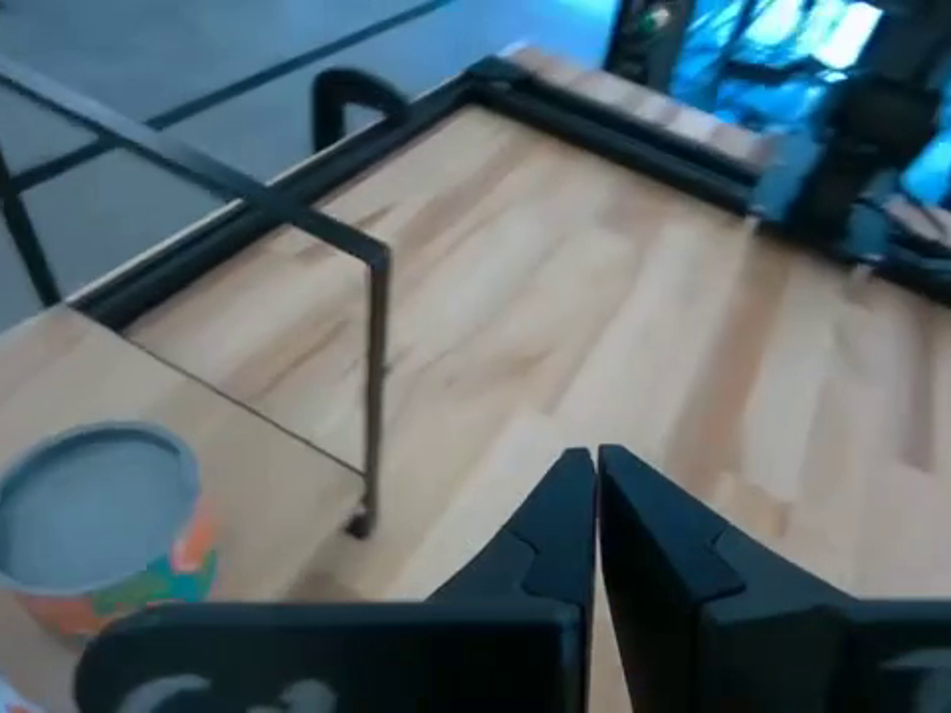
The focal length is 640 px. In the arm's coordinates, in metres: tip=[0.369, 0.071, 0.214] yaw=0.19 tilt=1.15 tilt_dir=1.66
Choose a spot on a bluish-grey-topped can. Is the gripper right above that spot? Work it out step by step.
Bluish-grey-topped can: at (94, 531)
Where the gripper would land: below the image
Gap right in the image ≈ -0.131 m
Gap up in the image ≈ 0.044 m
Image right, in the arm's axes = (cos(yaw), sin(yaw)) = (cos(0.19), sin(0.19)) = (0.982, 0.189)
Image up, in the arm's axes = (-sin(yaw), cos(yaw)) = (-0.189, 0.982)
Move = gap right * image right + gap up * image up = -0.131 * (0.982, 0.189) + 0.044 * (-0.189, 0.982) = (-0.137, 0.018) m
Target = tip + move = (0.369, 0.071) + (-0.137, 0.018) = (0.232, 0.089) m
Distance to move = sqrt((-0.137)^2 + 0.018^2) = 0.138 m
Lined up (within 0.02 m)? 0.138 >= 0.02, so no
